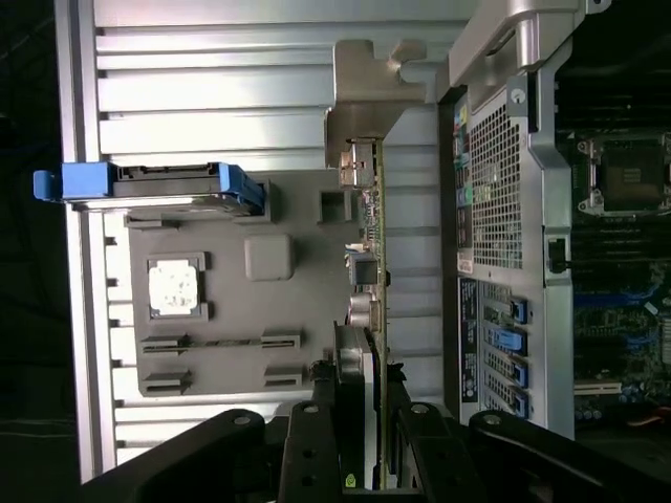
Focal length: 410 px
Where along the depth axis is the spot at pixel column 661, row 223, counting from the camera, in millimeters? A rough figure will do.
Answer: 384 mm
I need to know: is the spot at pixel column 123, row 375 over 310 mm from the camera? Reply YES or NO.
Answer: YES
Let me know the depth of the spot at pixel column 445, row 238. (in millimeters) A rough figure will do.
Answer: 385 mm
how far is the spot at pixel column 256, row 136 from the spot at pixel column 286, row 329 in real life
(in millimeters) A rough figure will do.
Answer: 187 mm
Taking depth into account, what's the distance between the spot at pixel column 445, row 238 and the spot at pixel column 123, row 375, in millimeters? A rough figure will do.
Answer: 339 mm
